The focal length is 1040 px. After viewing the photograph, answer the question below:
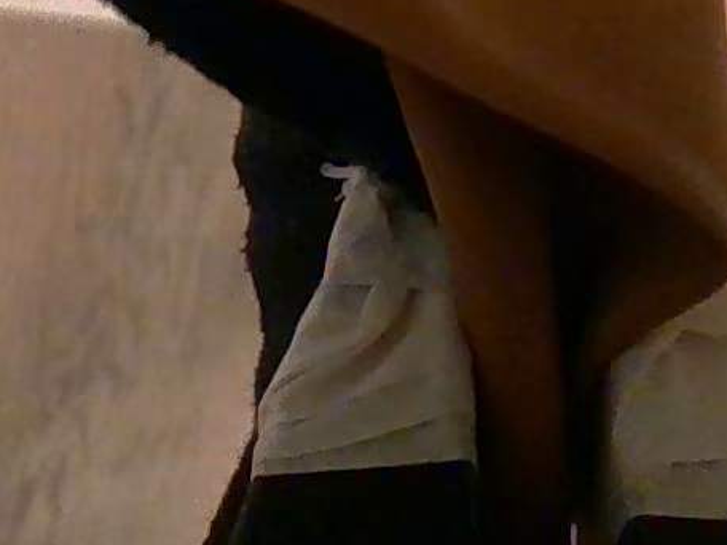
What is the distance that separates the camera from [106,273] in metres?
0.489

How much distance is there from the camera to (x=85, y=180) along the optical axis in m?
0.445

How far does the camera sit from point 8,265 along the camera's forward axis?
1.431ft

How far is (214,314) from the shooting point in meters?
0.582

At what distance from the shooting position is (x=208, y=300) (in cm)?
56.9

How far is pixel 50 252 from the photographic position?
0.452m

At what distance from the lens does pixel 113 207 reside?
470 millimetres

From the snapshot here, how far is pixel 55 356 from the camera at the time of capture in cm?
49.1

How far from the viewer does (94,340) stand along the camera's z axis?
1.670ft
